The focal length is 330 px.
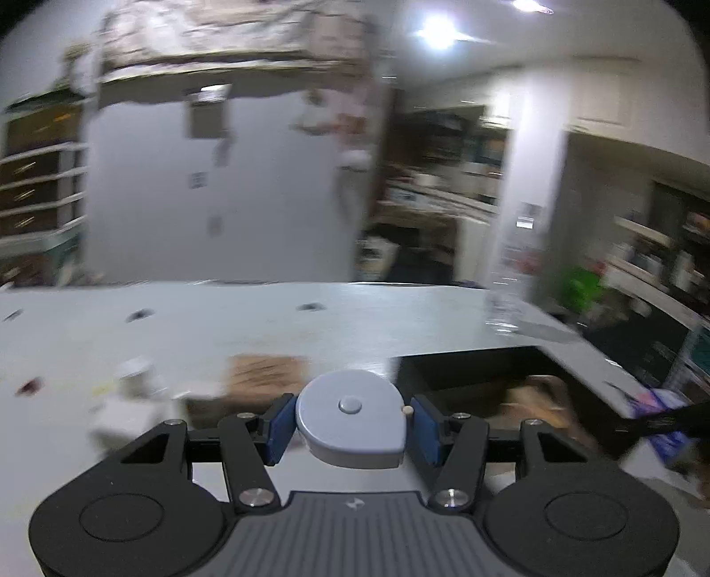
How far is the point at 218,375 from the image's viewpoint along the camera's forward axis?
31.9cm

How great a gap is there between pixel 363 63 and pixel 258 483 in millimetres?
1365

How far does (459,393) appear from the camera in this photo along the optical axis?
32.9 centimetres

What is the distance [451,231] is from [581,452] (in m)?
1.386

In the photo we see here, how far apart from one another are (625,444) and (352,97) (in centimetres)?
128.6

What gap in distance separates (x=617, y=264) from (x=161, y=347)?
5.998ft

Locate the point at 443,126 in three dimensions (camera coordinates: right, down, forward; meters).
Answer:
(0.819, -1.813, 2.591)

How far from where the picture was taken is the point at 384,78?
104.2 cm

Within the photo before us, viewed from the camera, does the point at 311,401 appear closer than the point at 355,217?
Yes

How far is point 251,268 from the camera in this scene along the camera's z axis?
4.037ft

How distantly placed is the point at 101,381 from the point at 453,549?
35.4 centimetres

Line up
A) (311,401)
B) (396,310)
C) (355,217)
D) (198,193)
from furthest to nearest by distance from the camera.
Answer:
(355,217)
(198,193)
(396,310)
(311,401)

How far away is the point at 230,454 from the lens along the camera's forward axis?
7.7 centimetres

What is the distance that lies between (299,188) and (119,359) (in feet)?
3.340

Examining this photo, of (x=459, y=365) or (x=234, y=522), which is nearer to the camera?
(x=234, y=522)

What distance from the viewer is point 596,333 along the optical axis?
1.403 meters

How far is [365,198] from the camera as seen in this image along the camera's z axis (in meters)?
1.271

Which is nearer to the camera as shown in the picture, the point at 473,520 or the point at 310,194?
the point at 473,520

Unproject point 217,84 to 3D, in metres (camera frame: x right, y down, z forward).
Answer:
(-0.474, -0.824, 0.853)

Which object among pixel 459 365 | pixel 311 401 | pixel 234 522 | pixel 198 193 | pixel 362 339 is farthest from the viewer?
pixel 198 193

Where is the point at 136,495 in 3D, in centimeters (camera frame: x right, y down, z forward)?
(-4.6, 3.6, 5.2)

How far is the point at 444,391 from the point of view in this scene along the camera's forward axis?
319 millimetres

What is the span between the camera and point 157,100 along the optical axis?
80.3cm
